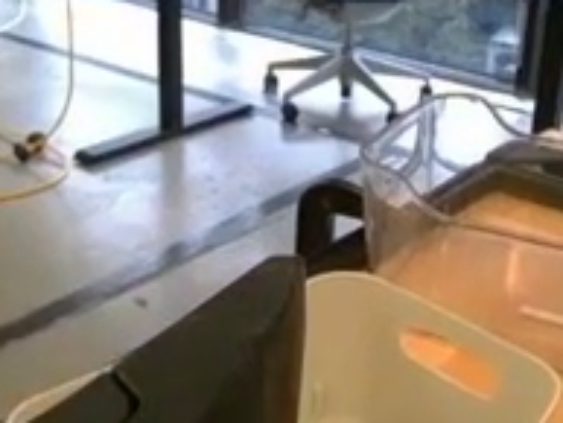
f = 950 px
Query: Estimate how far from the lens the point at (150, 404) is. (in feet)
Result: 0.2 feet
Query: Depth estimate for the point at (261, 36), please. (in feet)
Result: 14.1 feet
Query: Need depth of the point at (342, 7) from the camera. (in feet)
Result: 11.0 feet
Query: From where this photo was taken, how far away is the point at (170, 406), in feet?
Result: 0.2 feet
Query: Who's closer to the camera, the point at (266, 68) or the point at (228, 150)?
Result: the point at (228, 150)
Query: From this vantage point, how far off is the point at (310, 106), in feet?
Result: 12.1 feet
